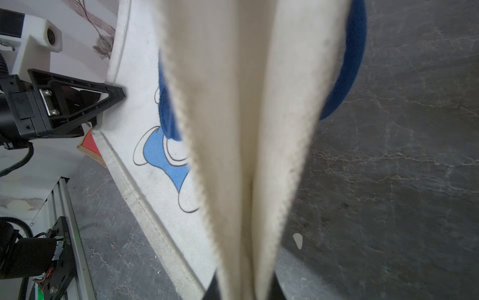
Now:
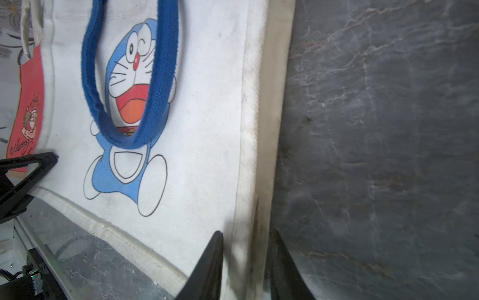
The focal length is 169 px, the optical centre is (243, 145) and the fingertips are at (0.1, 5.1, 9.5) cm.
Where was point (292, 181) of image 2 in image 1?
[325, 245]
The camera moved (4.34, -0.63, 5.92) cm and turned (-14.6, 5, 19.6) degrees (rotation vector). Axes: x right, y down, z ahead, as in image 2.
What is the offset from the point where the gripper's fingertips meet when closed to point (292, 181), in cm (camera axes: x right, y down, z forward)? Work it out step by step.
Match in image 1: (325, 245)
Lens distortion: small, but non-square pixels can throw off triangulation
Depth by eye ≈ 11.1 cm
Right of the camera ≈ 3.3 cm
Down from the camera ≈ 2.2 cm
Offset = (right, down, depth) - fingertips = (3.3, 2.2, 11.1) - (0.1, 5.1, 9.5) = (3.2, -2.9, 1.6) cm
If I closed now, would that point be between the fingertips? no
